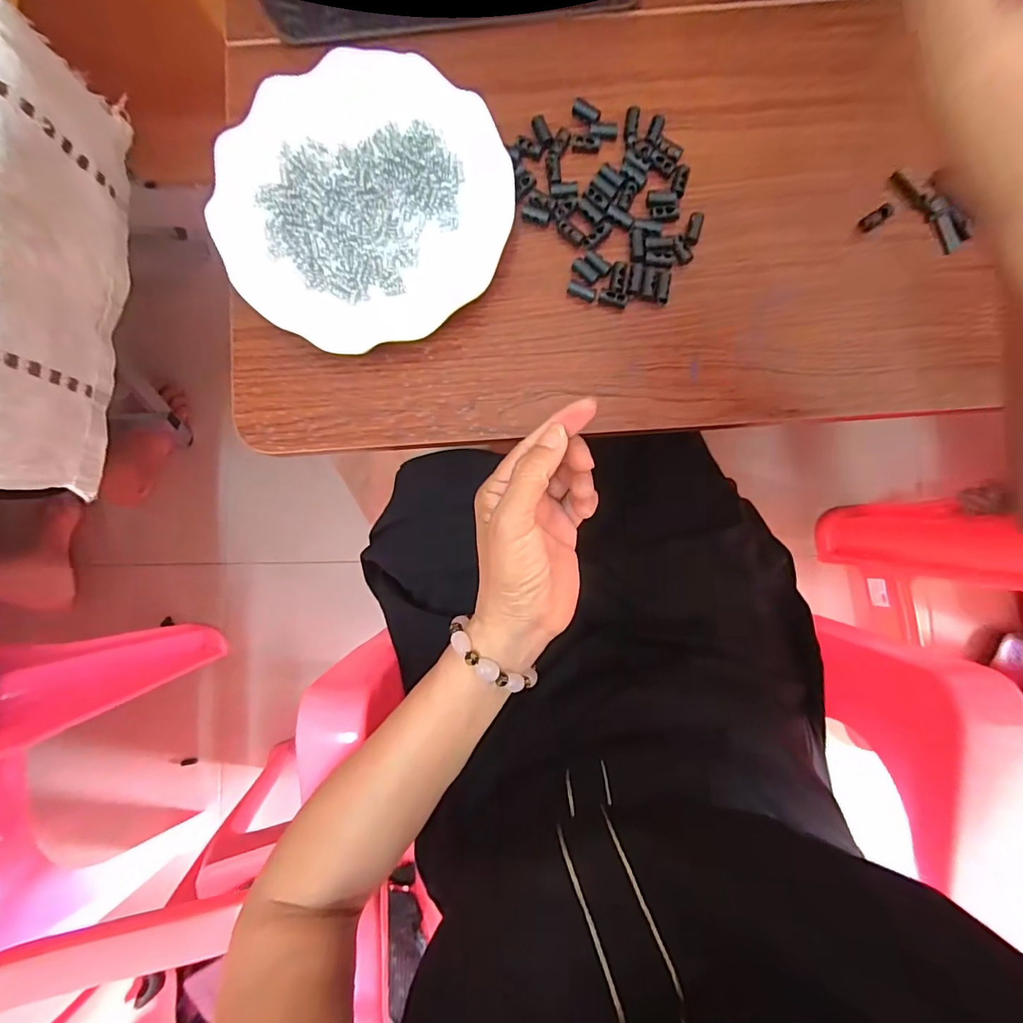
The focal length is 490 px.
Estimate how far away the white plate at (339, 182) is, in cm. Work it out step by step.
Opposite edges: (204, 210), (514, 208)
Actual span ≈ 20.1 cm
Apparent span = √((514 - 204)² + (210 - 208)²) = 310 px
Depth = focal length × actual span / apparent span = 490 × 20.1 / 310 = 31.8 cm
